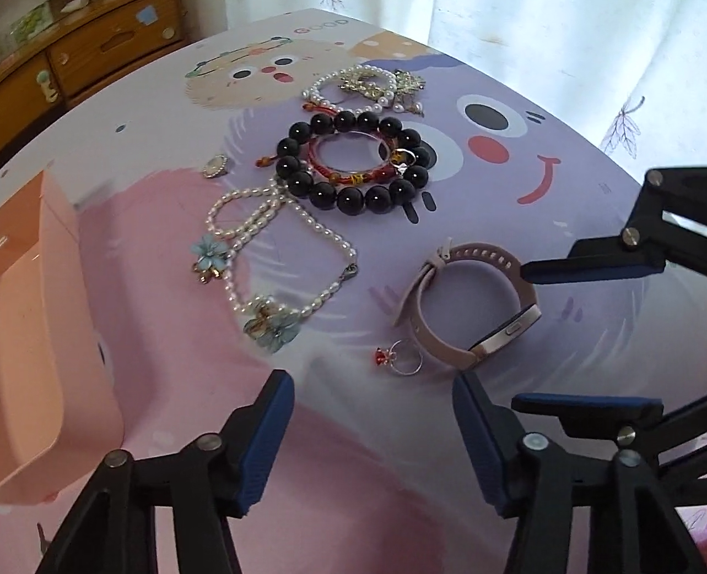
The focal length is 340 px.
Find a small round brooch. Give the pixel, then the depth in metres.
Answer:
(216, 166), 0.199 metres

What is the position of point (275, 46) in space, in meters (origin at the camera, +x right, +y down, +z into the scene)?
(-0.093, -0.271, 0.306)

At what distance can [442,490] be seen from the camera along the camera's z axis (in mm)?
122

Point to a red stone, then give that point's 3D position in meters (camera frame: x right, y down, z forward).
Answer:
(403, 361), at (0.022, 0.034, 0.150)

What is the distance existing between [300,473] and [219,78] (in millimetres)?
333

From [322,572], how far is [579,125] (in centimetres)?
40.2

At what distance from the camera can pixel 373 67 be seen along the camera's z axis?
248 millimetres

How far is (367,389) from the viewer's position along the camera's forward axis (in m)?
0.143

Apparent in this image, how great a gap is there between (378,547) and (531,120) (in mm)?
342

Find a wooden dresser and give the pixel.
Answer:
(80, 59)

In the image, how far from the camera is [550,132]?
0.826ft

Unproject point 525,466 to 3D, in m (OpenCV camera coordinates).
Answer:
(0.041, 0.044, 0.066)

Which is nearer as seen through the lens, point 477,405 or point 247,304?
point 477,405

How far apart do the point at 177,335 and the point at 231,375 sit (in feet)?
0.118

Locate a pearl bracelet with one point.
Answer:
[385, 102]

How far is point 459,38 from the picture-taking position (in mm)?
285

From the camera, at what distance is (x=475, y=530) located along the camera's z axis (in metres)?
0.113

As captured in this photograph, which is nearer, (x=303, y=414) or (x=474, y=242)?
(x=303, y=414)

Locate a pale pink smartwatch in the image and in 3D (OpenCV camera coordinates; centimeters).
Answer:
(471,304), at (6.0, 0.9, 16.5)

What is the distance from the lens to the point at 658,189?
0.293ft

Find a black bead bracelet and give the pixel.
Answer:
[353, 163]

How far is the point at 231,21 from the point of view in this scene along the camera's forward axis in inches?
16.53
